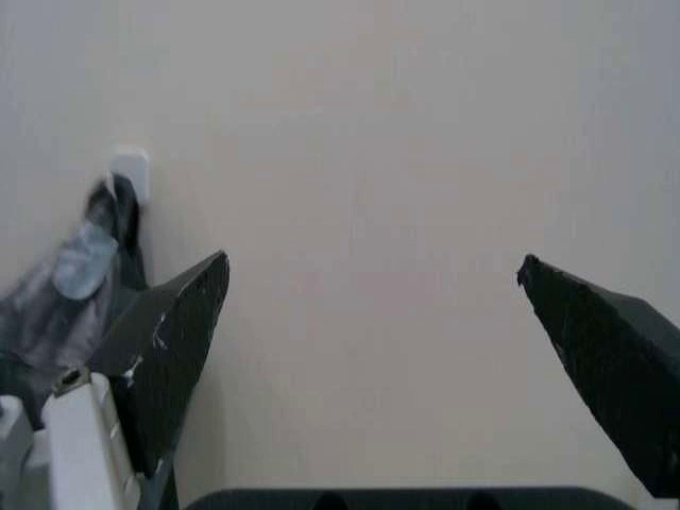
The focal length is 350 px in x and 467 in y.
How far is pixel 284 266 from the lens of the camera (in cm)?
42.4

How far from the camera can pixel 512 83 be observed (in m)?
0.42

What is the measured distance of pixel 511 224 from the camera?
41.2 centimetres

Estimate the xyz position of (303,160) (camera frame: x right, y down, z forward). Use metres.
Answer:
(-0.039, -0.090, 0.429)

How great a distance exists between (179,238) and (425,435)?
0.35m

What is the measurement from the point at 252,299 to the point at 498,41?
38.7 cm

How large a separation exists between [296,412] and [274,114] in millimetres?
277

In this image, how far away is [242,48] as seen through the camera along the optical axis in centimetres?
44.0

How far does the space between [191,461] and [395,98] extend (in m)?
0.42

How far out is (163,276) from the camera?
1.414ft

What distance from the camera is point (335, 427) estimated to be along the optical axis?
411 mm

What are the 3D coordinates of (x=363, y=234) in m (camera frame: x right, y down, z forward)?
(0.035, -0.021, 0.421)

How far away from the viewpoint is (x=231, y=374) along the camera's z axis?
1.378ft

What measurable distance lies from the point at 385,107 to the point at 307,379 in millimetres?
267

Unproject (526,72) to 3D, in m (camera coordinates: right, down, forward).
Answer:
(0.236, -0.170, 0.420)

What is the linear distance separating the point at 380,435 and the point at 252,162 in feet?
0.97

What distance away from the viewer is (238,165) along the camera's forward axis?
0.43 m

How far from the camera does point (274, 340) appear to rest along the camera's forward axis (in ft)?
1.38
